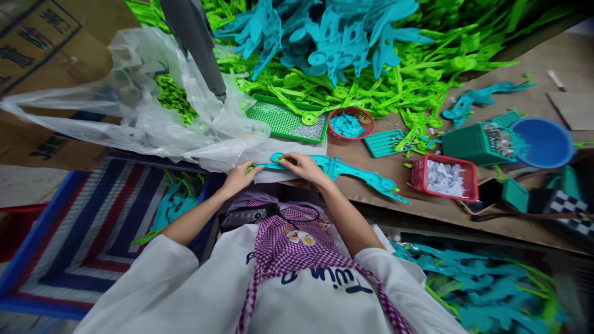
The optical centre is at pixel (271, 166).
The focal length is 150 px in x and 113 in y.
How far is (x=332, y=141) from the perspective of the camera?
452mm

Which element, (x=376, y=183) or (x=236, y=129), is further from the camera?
(x=376, y=183)

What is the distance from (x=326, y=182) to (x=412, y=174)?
31.1 cm

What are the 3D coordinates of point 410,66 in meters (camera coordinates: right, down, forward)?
(0.439, -0.420, 0.468)

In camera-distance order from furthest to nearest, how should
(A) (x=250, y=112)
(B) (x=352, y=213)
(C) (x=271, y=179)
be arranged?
(A) (x=250, y=112), (C) (x=271, y=179), (B) (x=352, y=213)

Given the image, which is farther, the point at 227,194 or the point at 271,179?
the point at 271,179

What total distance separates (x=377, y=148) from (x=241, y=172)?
16.42 inches

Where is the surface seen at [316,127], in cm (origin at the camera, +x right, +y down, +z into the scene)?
(13.3, -15.5, 44.7)

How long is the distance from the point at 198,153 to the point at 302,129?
0.30 metres

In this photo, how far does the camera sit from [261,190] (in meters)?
0.51

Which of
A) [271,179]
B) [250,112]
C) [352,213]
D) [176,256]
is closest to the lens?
[176,256]

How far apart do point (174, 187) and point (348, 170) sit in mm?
1047

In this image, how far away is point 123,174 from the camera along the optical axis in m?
0.89

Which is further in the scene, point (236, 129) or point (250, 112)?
point (250, 112)

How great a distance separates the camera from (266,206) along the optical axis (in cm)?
49.5

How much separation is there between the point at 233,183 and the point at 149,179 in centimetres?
111.3

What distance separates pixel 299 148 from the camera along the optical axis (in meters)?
0.45

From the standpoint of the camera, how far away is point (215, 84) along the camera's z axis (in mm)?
282

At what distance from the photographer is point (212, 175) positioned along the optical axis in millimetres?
692

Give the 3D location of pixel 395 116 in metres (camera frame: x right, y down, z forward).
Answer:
(0.408, -0.219, 0.489)

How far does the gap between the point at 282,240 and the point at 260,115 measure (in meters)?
0.43

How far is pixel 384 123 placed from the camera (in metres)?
0.48

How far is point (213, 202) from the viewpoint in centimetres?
32.8
